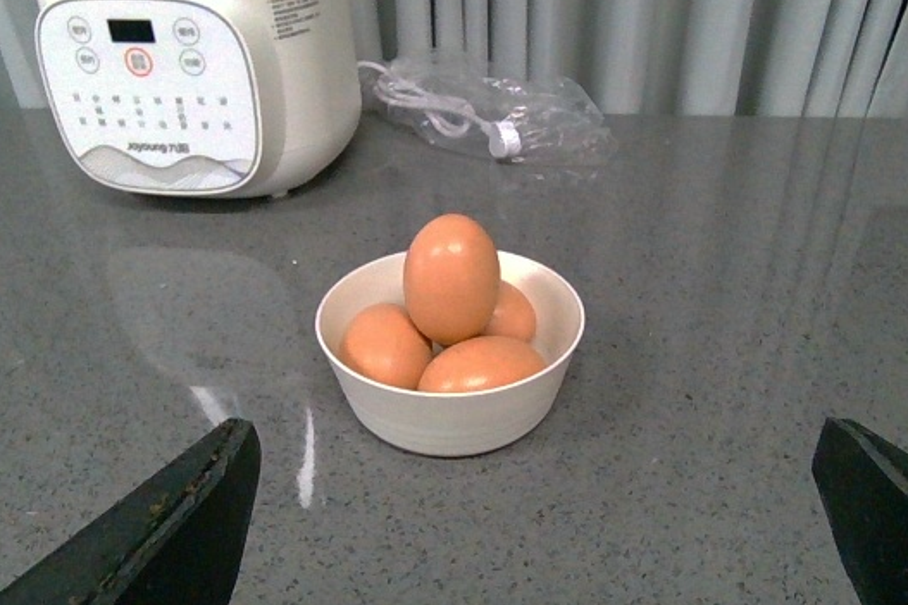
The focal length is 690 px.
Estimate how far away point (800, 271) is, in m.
0.432
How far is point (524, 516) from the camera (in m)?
0.267
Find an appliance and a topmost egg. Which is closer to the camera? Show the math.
Appliance: pixel (193, 33), depth ≈ 42.9 cm
Topmost egg: pixel (454, 271), depth ≈ 28.8 cm
Comparison: 28.8 < 42.9
Answer: topmost egg
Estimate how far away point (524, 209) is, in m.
0.518
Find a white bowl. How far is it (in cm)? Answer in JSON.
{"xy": [485, 421], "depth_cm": 27.4}
